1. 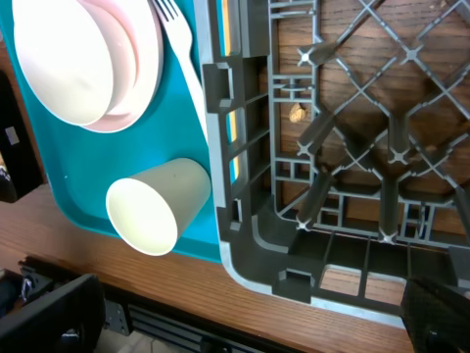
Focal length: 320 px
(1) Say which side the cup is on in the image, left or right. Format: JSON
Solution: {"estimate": "left"}
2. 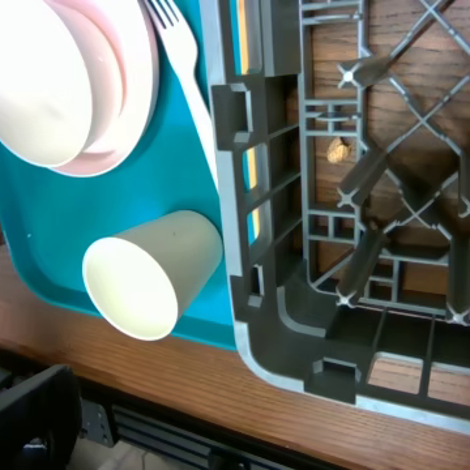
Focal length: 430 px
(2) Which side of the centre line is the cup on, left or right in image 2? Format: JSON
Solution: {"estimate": "left"}
